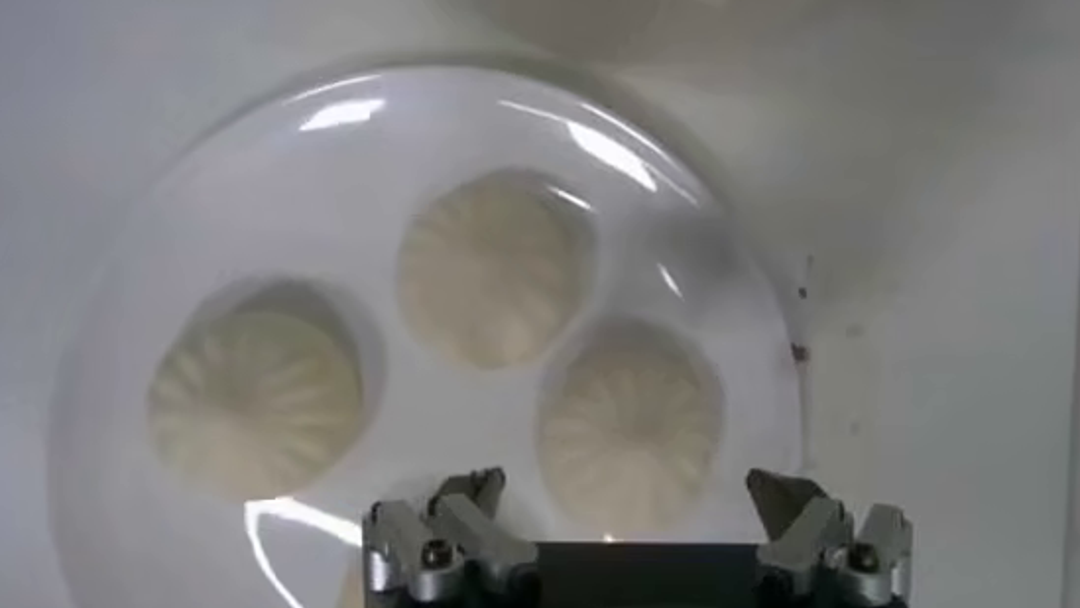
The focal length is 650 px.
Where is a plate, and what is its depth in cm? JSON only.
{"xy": [203, 573], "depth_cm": 27.7}
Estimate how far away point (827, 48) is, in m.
0.328
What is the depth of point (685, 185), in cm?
30.1
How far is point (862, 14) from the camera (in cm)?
33.1
